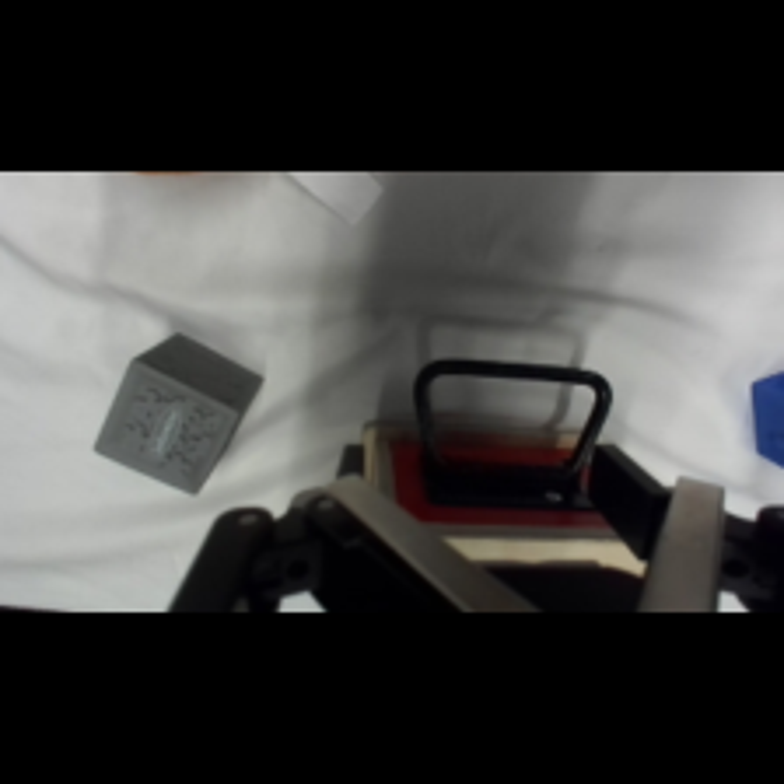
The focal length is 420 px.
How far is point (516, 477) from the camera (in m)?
0.233
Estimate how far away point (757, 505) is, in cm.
31.3
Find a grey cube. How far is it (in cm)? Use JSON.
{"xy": [176, 407], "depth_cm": 21.1}
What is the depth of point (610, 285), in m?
0.249
